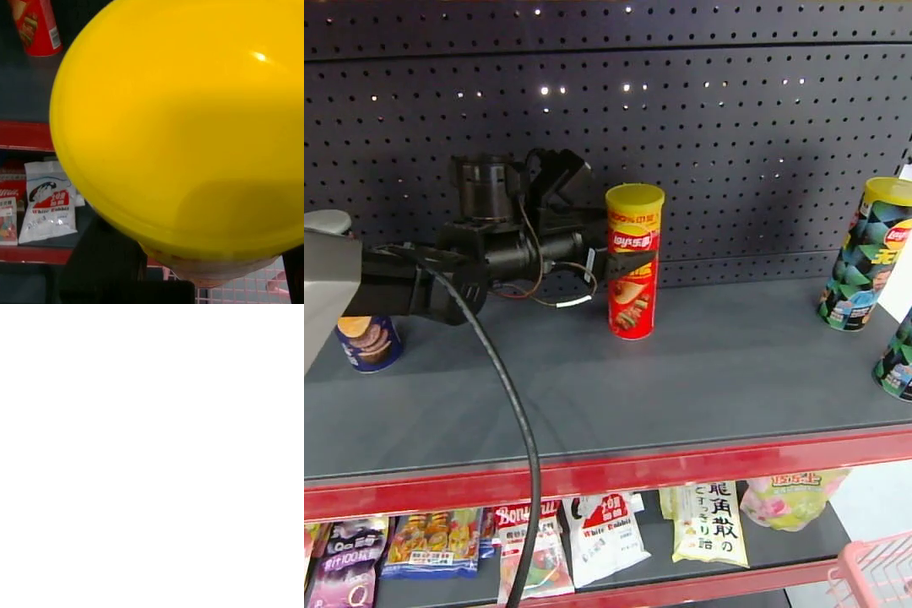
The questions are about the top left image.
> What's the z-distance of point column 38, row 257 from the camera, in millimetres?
749 millimetres
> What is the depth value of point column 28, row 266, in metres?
1.105 metres
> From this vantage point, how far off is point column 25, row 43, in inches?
21.0 inches
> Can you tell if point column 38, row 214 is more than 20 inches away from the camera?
yes
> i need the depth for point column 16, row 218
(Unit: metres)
0.776 metres
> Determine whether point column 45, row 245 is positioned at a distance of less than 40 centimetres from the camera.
no
